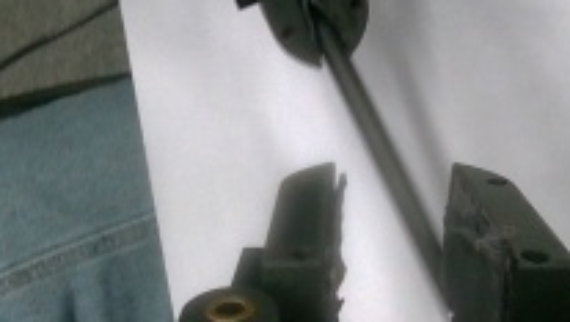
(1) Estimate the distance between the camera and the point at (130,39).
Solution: 0.238m.
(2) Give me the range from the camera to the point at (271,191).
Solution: 0.201m.
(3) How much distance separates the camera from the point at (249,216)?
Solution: 0.199m.
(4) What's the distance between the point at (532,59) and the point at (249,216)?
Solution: 0.110m.
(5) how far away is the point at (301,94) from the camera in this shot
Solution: 0.212m.
